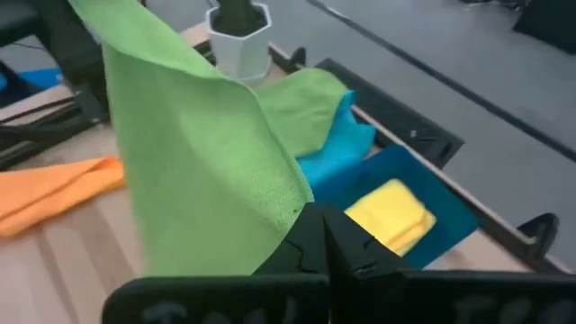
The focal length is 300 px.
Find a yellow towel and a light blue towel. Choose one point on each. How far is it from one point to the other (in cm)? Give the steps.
Yellow towel: pixel (389, 211), depth ~ 48.8 cm
Light blue towel: pixel (346, 147), depth ~ 57.7 cm
Difference in the image plane ~ 12.4 cm
Depth difference = 57.7 - 48.8 = 8.9 cm
Distance = sqrt(difference in the image plane**2 + depth difference**2) = sqrt(12.4**2 + 8.9**2) = 15.3 cm
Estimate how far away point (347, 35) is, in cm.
222.3
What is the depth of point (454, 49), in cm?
212.7
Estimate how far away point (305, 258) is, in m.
0.07
